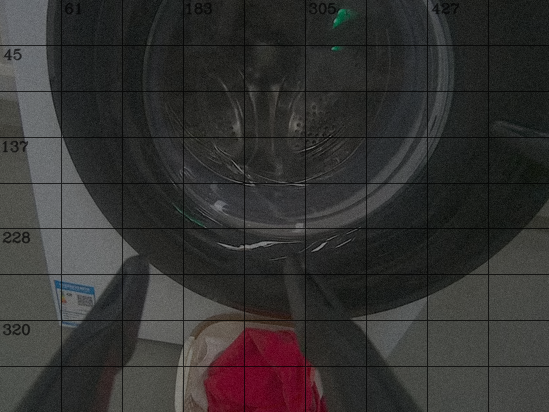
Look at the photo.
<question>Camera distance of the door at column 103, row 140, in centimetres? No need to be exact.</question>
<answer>Roughly 36 cm from the viewpoint.</answer>
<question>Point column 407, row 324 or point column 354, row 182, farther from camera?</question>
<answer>The more distant is point column 407, row 324.</answer>
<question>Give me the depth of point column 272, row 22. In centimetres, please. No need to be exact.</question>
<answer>It's 37 cm away.</answer>
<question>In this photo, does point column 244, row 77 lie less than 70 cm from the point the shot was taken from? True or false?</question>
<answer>True</answer>
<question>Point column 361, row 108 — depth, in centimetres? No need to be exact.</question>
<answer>Approximately 42 cm.</answer>
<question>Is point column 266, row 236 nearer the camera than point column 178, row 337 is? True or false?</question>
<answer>True</answer>
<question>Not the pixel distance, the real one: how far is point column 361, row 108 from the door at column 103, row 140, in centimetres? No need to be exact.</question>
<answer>Roughly 30 cm in a straight line.</answer>
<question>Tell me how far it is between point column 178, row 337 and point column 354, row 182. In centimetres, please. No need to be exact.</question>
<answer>Close to 39 cm.</answer>
